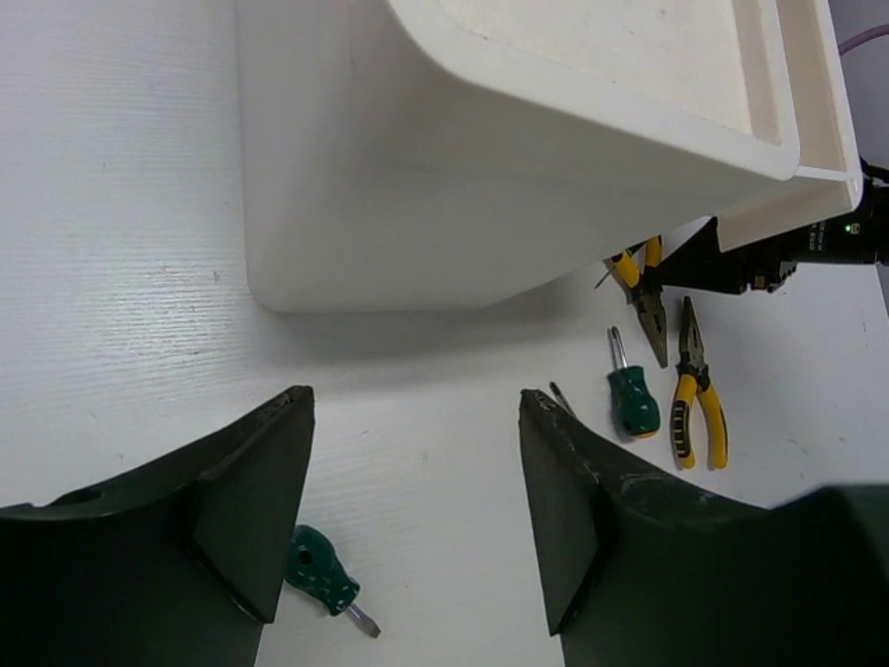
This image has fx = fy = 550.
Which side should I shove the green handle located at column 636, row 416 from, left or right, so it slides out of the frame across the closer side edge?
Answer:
left
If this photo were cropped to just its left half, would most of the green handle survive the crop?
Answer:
no
